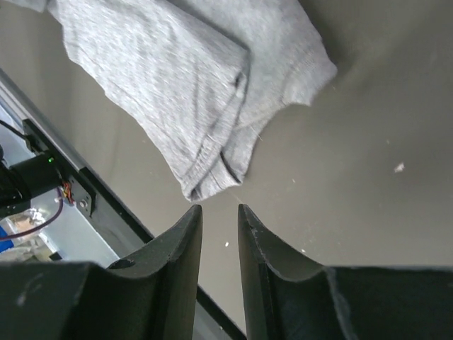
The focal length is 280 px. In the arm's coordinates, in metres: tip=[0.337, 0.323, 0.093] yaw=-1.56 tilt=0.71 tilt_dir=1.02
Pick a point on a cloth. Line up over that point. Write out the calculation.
Cloth: pixel (202, 71)
Spot straight below the gripper: (280, 159)
Offset right in the image ≈ -0.062 m
Offset up in the image ≈ 0.057 m
Image right, in the arm's axes = (cos(yaw), sin(yaw)) = (cos(-1.56), sin(-1.56)) = (0.011, -1.000)
Image up, in the arm's axes = (-sin(yaw), cos(yaw)) = (1.000, 0.011)
Move = offset right × image right + offset up × image up = -0.062 × (0.011, -1.000) + 0.057 × (1.000, 0.011) = (0.056, 0.063) m
Target = tip + move = (0.337, 0.323) + (0.056, 0.063) = (0.393, 0.386) m
Distance to move = √(0.056² + 0.063²) = 0.084 m
Lined up before moving (within 0.02 m)? 0.084 ≥ 0.02, so no
